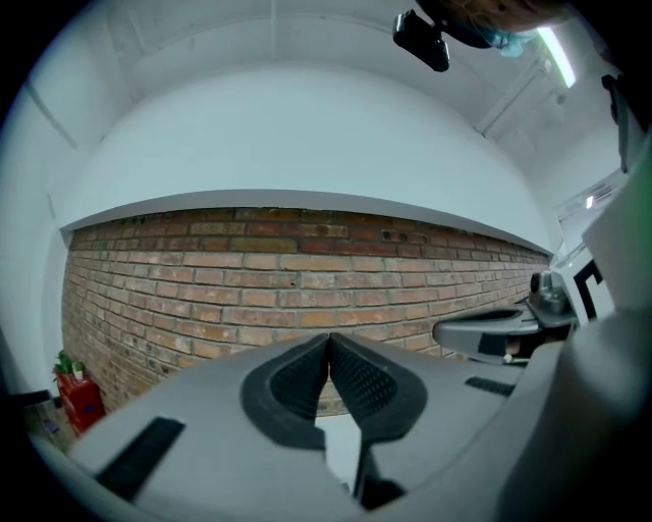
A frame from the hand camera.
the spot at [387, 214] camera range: 0.513 m
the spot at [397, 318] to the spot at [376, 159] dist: 0.550 m
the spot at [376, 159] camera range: 0.459 m
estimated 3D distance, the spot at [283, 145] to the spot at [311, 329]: 0.587 m
